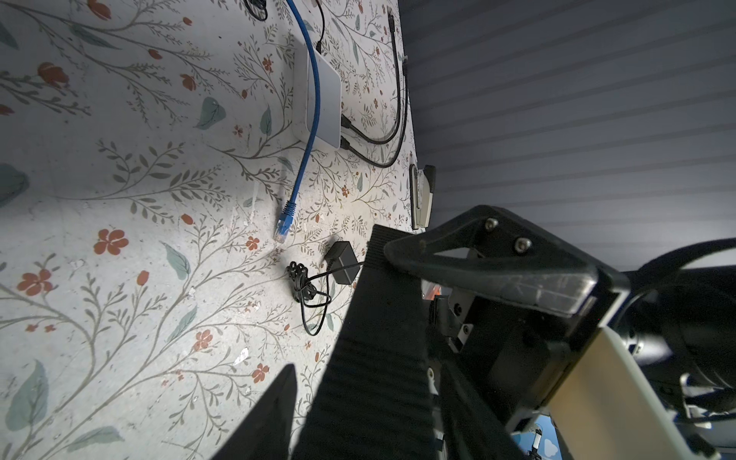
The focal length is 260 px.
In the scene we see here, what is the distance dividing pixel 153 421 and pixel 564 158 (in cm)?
82.5

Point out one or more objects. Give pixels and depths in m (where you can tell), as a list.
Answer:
- small black adapter [342, 263]: 0.358 m
- blue cable [312, 134]
- white box [332, 95]: 0.349 m

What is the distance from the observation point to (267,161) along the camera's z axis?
10.95 inches

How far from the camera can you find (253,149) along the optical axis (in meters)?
0.264

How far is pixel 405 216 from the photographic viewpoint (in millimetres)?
626

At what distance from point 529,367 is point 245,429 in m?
0.125

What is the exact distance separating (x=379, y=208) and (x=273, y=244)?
262 millimetres

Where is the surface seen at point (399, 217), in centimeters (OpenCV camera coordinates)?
(7.2, -2.7, 59.1)

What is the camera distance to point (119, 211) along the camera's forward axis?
0.172 m

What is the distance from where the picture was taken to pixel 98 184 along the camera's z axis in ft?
0.537

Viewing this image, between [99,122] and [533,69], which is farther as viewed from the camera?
[533,69]

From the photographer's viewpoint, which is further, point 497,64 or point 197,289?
point 497,64

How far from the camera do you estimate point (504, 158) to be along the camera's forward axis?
27.05 inches

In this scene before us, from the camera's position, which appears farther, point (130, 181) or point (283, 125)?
point (283, 125)

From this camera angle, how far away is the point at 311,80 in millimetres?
311

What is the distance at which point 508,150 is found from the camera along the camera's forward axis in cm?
67.6

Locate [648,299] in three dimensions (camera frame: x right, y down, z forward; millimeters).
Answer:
(174, 40, 160)

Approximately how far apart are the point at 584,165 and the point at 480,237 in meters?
0.674
